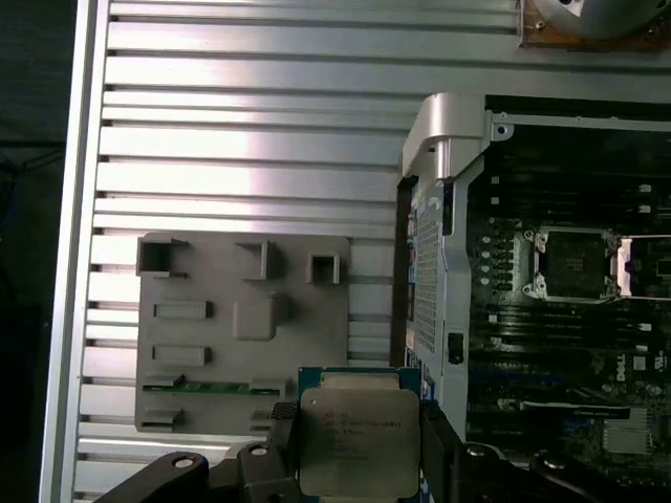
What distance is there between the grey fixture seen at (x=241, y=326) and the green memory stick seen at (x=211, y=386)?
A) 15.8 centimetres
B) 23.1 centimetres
A)
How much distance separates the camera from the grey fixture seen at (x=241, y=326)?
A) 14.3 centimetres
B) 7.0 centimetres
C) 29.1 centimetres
C)
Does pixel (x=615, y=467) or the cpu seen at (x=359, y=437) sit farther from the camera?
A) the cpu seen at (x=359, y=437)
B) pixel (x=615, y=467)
B)
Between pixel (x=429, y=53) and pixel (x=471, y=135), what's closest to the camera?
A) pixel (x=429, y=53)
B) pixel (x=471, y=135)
B)
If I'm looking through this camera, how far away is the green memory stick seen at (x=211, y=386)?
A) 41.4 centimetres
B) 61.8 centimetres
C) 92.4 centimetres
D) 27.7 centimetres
A)
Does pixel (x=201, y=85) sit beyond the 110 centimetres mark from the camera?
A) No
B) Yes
A)
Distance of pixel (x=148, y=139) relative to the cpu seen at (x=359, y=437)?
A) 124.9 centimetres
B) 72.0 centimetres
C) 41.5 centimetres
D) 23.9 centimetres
C)
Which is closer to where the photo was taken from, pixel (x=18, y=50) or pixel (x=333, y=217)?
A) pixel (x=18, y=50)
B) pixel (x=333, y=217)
B)
